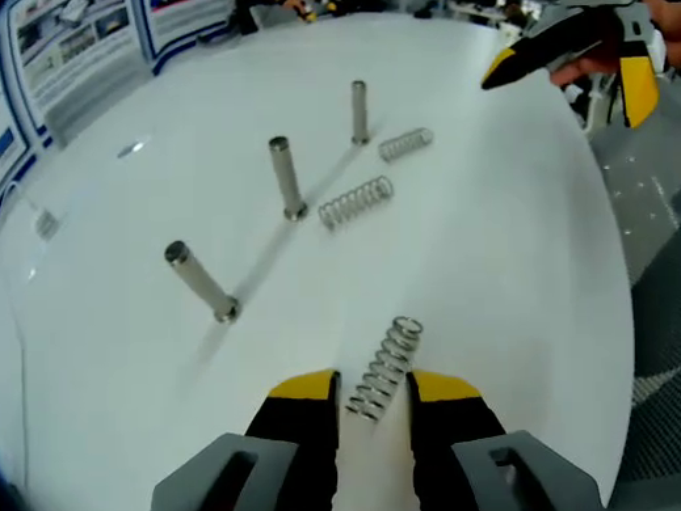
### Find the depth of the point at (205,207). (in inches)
Roughly 7.9 inches

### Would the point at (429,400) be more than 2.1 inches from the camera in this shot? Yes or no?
Yes

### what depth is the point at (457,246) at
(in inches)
Roughly 6.2 inches

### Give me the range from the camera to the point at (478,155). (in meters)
Roughly 0.212 meters

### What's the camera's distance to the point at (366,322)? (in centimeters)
Roughly 13.7 centimeters

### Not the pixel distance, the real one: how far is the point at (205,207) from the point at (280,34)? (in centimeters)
Roughly 91.5 centimeters

